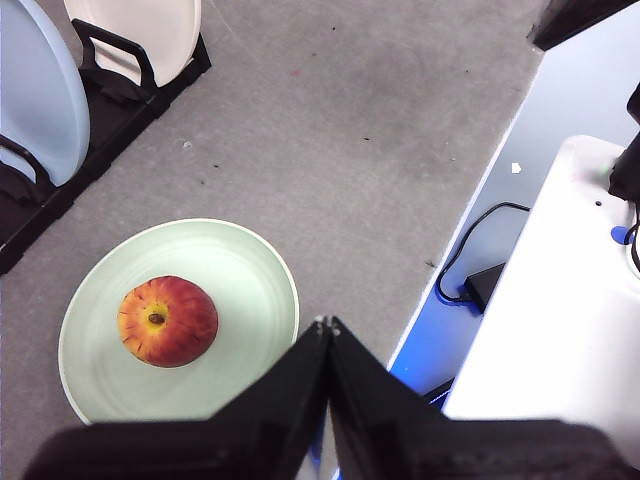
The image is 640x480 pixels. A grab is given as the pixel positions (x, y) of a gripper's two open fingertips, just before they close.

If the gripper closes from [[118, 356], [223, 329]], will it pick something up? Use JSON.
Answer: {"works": true}

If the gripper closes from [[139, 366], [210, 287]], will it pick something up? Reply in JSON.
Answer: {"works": true}

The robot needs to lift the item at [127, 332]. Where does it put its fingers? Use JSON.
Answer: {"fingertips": [[137, 372], [205, 277]]}

